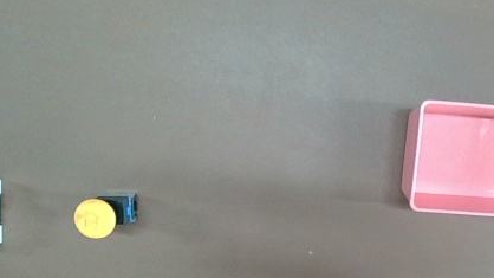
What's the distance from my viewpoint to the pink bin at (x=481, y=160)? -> 519 mm
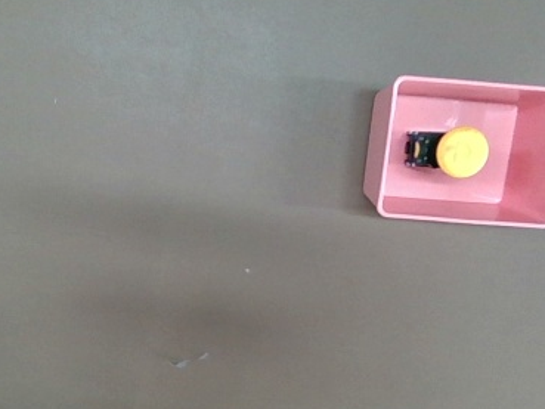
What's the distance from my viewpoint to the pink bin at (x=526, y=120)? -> 489 mm
